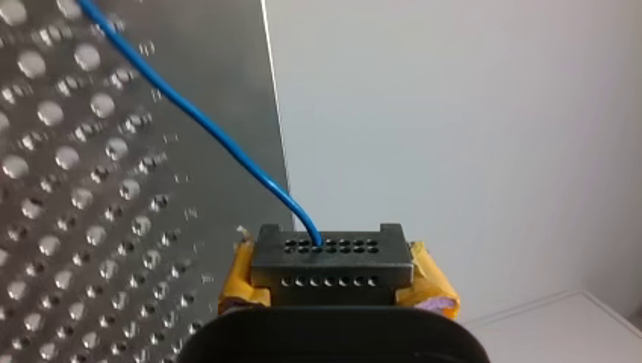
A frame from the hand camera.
(1) Can you tell how far the spot at <429, 76> is from the camera?
Solution: Around 97.7 cm.
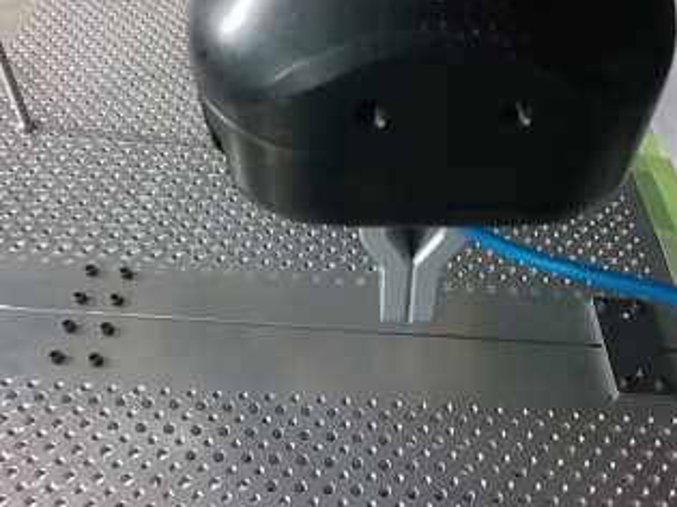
(2) Can you tell how far the spot at <501, 338> is from the camera?
Solution: Around 55.4 cm.
